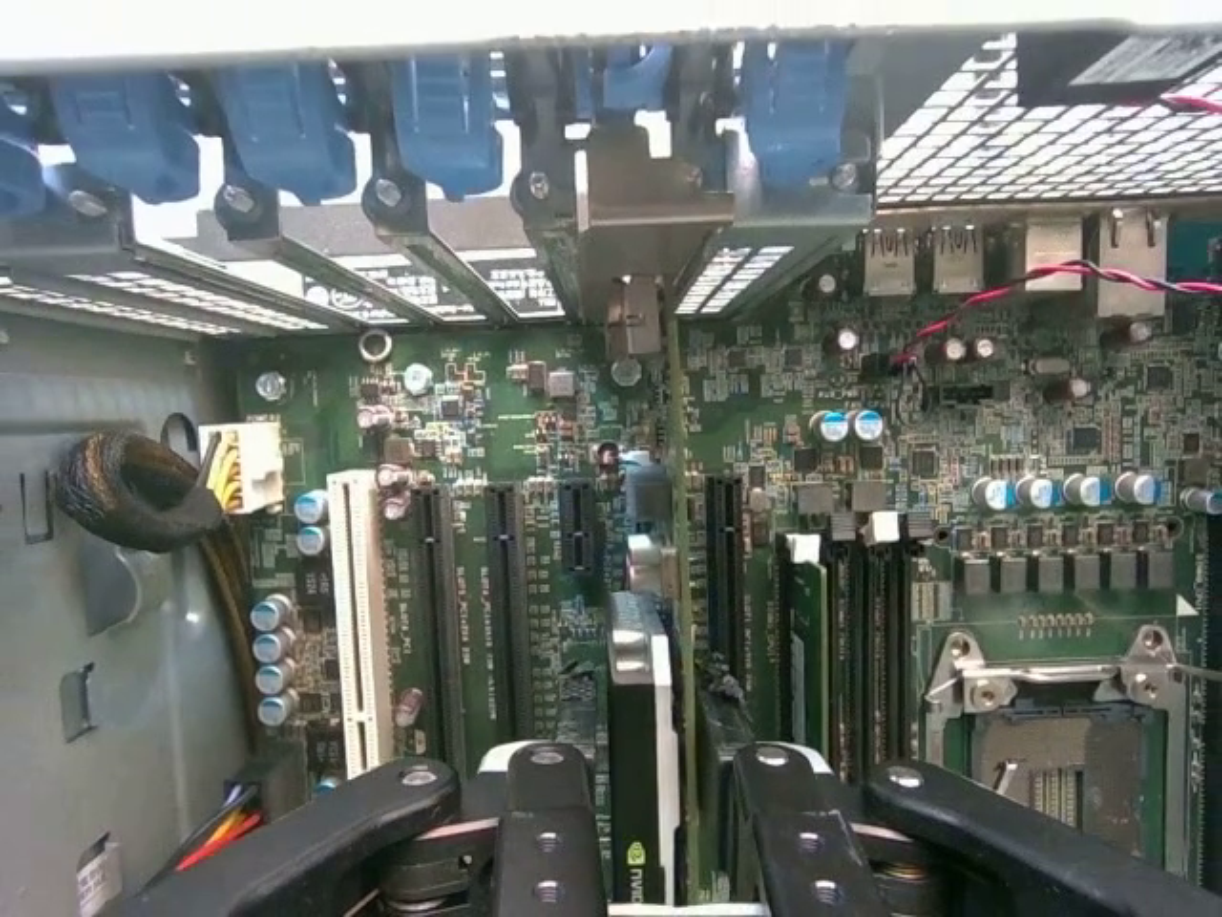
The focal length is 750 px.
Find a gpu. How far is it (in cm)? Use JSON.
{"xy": [642, 717], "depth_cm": 13.7}
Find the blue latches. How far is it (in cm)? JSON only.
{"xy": [449, 113], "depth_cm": 8.7}
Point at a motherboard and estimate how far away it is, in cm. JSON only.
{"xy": [480, 428], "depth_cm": 21.3}
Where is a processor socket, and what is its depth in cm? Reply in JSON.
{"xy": [1049, 717], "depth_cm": 21.5}
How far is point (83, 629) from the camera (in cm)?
15.9
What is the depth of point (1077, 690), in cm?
21.5
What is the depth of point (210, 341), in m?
0.203
